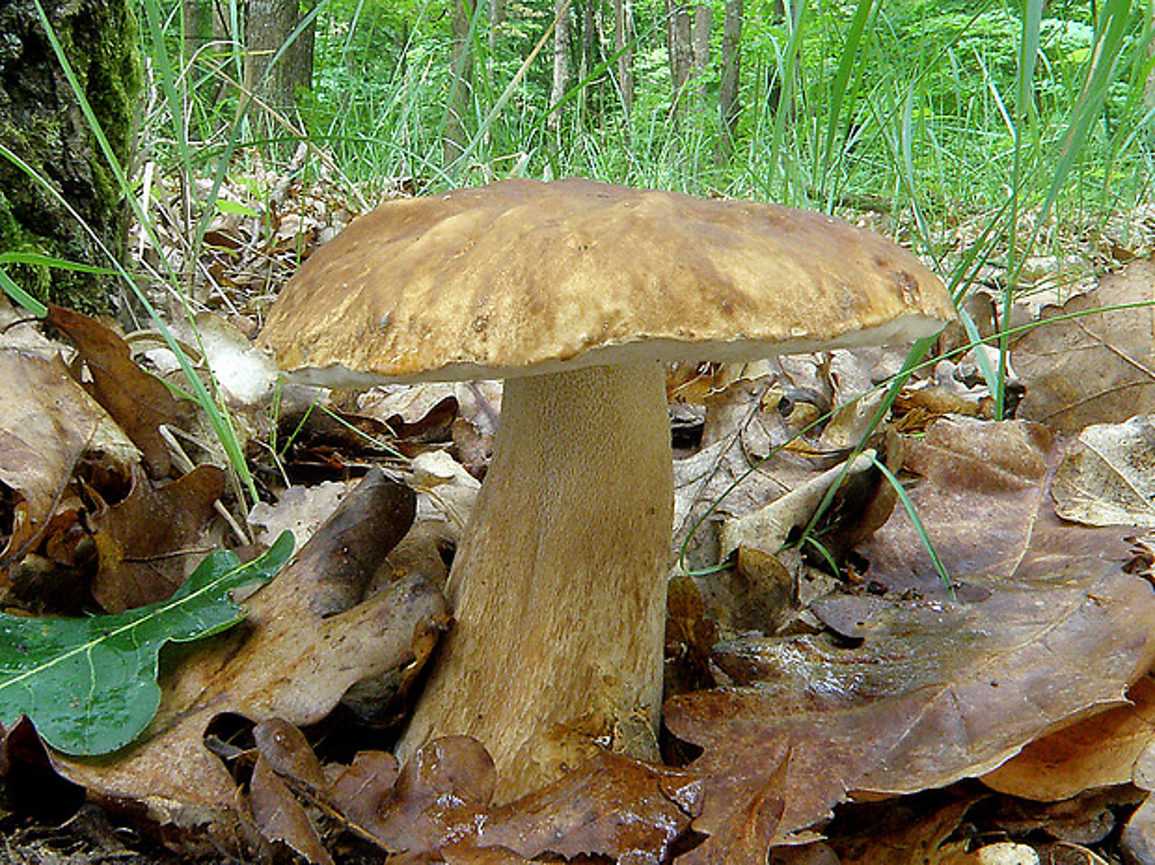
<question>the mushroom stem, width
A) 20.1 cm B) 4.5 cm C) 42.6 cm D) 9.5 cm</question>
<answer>B) 4.5 cm</answer>
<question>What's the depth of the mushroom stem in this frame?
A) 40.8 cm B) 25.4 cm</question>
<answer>B) 25.4 cm</answer>
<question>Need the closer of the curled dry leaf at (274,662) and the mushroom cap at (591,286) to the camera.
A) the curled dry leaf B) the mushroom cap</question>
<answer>B) the mushroom cap</answer>
